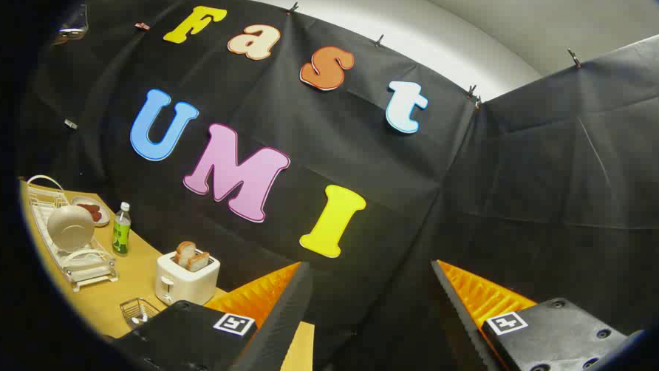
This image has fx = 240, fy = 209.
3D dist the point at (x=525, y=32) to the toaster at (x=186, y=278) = 270.5 centimeters
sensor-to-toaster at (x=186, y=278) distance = 47.8 centimeters
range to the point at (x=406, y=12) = 133.6 centimeters
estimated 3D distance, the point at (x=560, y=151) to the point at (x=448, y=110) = 63.5 centimeters
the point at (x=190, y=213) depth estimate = 82.8 centimeters
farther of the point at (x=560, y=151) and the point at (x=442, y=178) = the point at (x=442, y=178)
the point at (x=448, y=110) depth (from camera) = 100.0 centimeters
